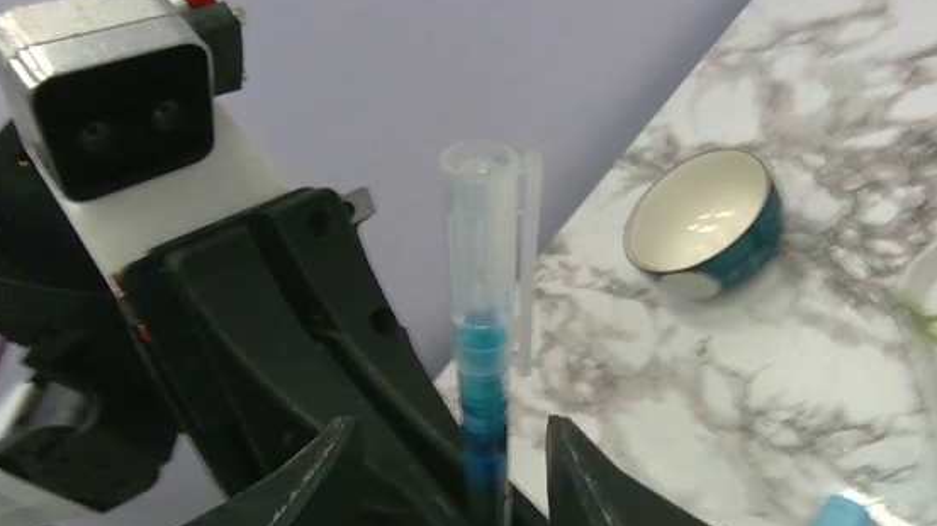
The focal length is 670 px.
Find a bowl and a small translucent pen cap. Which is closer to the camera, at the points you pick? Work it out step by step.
Bowl: at (705, 228), depth ≈ 51.6 cm
Small translucent pen cap: at (489, 182), depth ≈ 9.4 cm
Compare the depths: 9.4 < 51.6
Closer to the camera: small translucent pen cap
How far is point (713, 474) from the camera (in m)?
0.44
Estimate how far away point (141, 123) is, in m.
0.16
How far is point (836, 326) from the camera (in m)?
0.43
